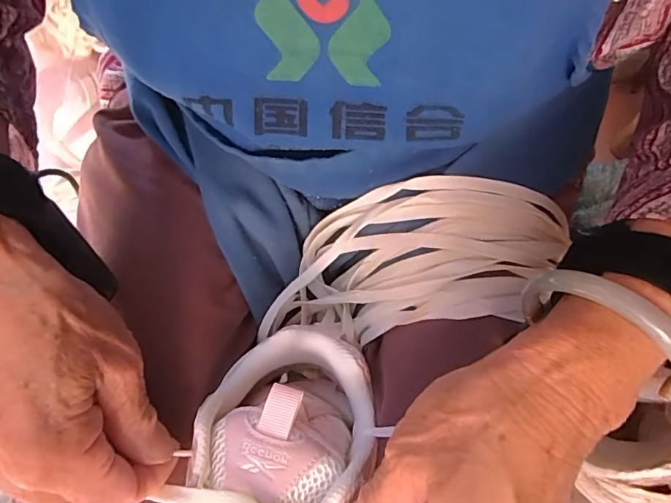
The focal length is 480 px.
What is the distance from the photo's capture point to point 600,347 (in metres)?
0.16

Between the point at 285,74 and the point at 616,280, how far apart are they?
0.18m

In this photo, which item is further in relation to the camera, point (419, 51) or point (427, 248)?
point (427, 248)

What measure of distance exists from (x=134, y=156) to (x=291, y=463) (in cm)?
22.0

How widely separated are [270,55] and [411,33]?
0.240ft

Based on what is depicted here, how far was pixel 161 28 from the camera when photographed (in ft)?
0.77

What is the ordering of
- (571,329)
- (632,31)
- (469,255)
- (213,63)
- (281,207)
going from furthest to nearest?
1. (281,207)
2. (469,255)
3. (213,63)
4. (632,31)
5. (571,329)

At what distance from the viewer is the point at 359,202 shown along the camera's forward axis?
30.4 centimetres

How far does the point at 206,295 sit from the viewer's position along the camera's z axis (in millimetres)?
282

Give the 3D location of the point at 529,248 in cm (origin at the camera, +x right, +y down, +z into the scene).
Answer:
(11.7, -0.2, 28.9)

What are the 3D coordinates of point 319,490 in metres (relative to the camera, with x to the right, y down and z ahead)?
(-0.007, 0.109, 0.220)

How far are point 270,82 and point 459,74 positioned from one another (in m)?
0.10

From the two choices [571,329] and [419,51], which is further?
[419,51]

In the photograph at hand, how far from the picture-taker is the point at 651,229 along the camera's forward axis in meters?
0.19

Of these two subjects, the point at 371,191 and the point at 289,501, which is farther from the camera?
the point at 371,191

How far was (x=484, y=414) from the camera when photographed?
0.543 feet

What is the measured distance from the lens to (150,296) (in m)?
0.27

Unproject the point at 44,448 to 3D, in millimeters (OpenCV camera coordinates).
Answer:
(-104, 70, 171)

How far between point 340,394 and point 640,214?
0.677 feet

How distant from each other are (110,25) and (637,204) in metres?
0.26

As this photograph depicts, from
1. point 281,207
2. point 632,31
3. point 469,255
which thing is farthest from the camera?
point 281,207

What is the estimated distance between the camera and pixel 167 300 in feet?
0.89

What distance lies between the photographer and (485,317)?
0.892 ft
